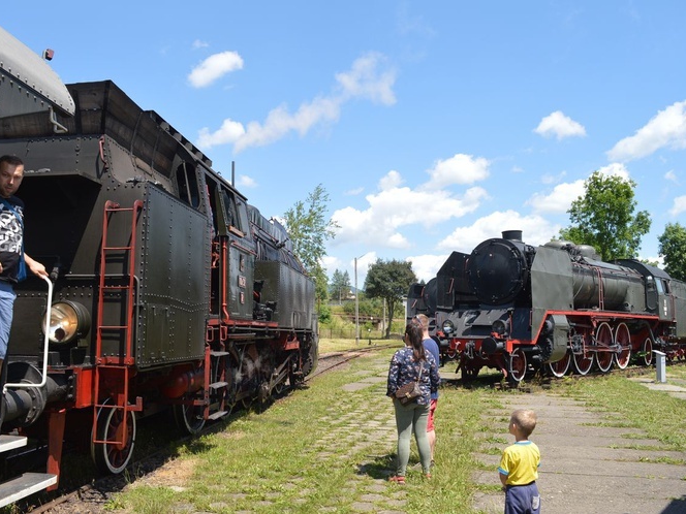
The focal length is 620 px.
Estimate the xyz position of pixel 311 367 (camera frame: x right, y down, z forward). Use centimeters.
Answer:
(-72, 252, 1407)

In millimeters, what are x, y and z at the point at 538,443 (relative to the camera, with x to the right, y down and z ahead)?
(2575, 2456, 8264)

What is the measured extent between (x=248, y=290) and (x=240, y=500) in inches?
160

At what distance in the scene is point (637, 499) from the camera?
5767 mm

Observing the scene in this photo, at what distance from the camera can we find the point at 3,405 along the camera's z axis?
379 centimetres

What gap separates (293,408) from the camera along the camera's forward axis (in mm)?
10886

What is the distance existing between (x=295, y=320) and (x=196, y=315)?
5054 millimetres

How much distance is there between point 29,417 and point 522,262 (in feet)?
38.2

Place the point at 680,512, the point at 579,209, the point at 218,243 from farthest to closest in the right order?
the point at 579,209 > the point at 218,243 > the point at 680,512

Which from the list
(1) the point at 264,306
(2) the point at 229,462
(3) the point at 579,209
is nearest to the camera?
(2) the point at 229,462

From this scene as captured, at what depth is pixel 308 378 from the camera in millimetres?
15411

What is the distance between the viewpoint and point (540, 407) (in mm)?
11419

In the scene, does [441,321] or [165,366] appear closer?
[165,366]

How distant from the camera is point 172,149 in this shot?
24.0 ft

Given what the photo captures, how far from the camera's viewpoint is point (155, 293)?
18.9ft

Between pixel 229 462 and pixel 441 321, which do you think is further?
pixel 441 321

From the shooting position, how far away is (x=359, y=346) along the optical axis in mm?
34914

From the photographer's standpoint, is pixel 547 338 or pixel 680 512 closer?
pixel 680 512

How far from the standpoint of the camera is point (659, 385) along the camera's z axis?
1547 cm

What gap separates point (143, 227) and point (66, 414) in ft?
6.72

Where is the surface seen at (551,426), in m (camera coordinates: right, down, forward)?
(3.12, 2.55, 9.43)

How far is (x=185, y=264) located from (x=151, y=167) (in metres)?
1.27

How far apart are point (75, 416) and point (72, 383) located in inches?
40.1
